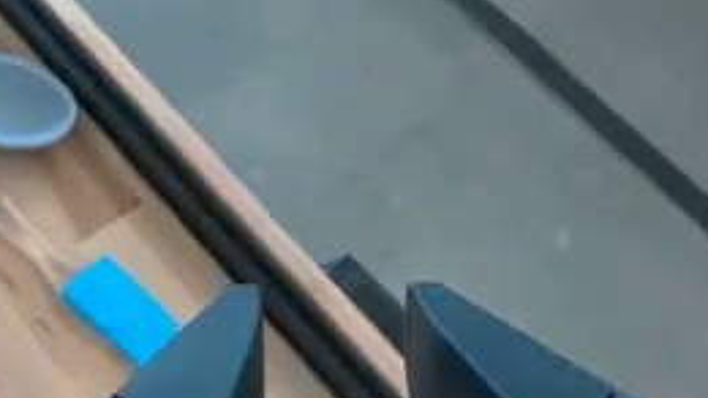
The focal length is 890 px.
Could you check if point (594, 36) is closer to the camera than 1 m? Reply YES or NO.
NO

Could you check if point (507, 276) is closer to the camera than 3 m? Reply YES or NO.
YES

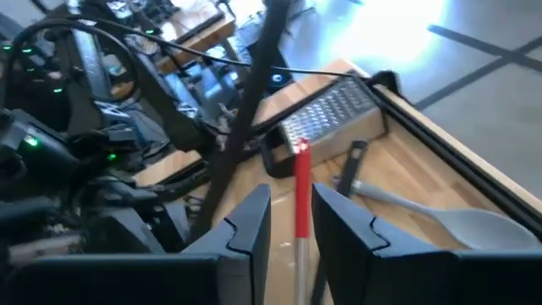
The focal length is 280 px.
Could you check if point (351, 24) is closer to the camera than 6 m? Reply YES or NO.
YES

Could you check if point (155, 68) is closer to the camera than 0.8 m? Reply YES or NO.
YES

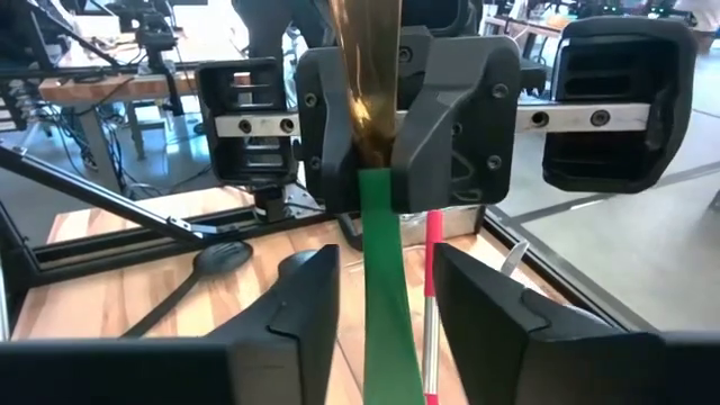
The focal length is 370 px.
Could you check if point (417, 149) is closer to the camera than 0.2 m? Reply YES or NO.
YES

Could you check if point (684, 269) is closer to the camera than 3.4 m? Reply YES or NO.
YES

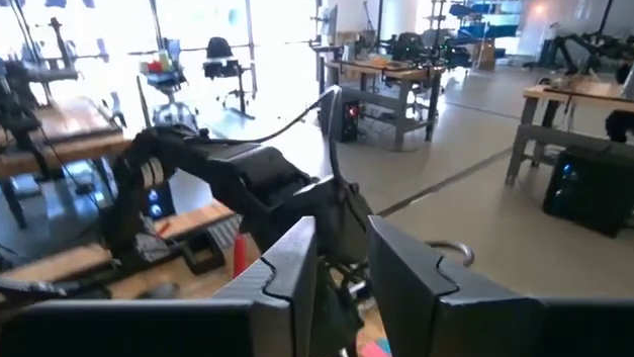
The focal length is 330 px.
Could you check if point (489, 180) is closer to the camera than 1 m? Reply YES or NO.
NO

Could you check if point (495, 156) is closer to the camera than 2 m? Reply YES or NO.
NO

